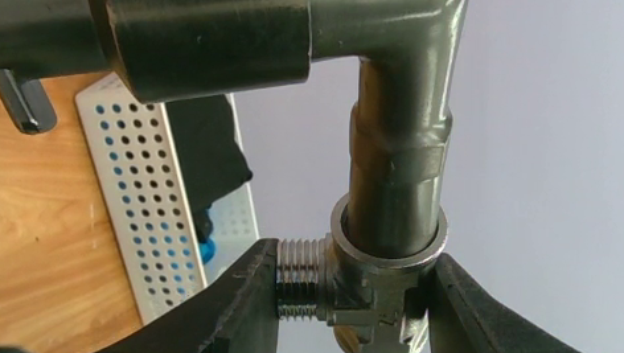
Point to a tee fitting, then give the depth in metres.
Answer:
(370,306), 0.129 metres

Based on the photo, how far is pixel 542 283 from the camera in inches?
32.24

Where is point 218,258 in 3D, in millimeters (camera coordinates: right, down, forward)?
(-120, 107, 755)

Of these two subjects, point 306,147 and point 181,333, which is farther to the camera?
point 306,147

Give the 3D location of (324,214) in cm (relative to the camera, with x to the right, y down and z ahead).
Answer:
(2.1, 5.9, 88.0)

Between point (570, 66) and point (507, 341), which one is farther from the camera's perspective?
point (570, 66)

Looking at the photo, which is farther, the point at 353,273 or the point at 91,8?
the point at 353,273

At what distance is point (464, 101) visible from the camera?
2.763ft

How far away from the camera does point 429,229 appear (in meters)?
0.118

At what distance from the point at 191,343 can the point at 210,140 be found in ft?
1.859

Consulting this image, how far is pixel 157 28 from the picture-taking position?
8.2 cm

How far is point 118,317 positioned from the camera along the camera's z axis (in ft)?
1.887

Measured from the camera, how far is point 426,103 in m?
0.097

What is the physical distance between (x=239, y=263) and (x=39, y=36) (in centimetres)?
6.2

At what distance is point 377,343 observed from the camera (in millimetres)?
136

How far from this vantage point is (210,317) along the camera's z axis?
0.093 metres

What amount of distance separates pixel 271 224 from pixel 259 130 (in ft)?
0.481

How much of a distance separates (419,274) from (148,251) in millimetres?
489
